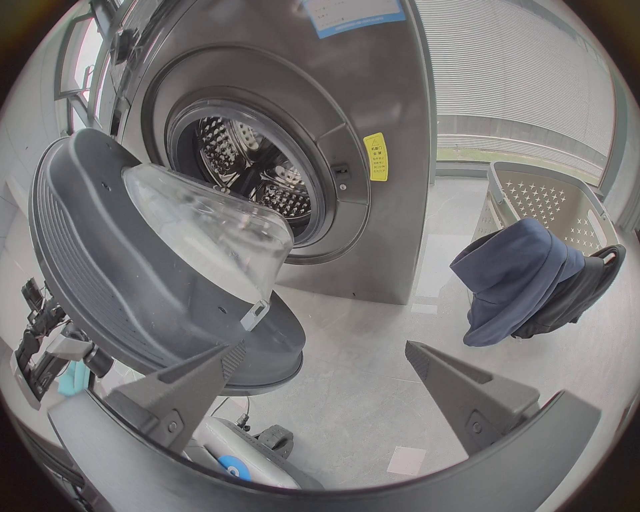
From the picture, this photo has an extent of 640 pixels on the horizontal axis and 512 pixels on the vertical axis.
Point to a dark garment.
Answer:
(583,293)

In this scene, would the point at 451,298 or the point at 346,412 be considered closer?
the point at 346,412

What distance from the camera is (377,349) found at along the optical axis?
1.518 feet

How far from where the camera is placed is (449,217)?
2.032 feet

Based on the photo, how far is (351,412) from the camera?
15.01 inches

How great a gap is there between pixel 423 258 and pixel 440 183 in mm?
486

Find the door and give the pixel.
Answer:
(100, 266)

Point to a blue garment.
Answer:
[520, 281]

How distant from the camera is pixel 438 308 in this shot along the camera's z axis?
458 millimetres

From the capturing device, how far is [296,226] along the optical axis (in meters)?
0.391

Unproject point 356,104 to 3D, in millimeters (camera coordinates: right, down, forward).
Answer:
(31, -131, 119)

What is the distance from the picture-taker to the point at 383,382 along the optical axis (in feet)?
1.328

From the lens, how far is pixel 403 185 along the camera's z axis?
175mm

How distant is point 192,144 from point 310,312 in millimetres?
591

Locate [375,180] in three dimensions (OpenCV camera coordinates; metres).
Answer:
(0.062, -0.084, 0.182)

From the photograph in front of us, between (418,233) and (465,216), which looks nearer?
(418,233)

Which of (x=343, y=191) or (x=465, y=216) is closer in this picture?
(x=343, y=191)

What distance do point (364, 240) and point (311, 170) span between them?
142 mm

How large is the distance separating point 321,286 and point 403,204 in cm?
39.0

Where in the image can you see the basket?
(547,196)

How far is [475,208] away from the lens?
589 mm
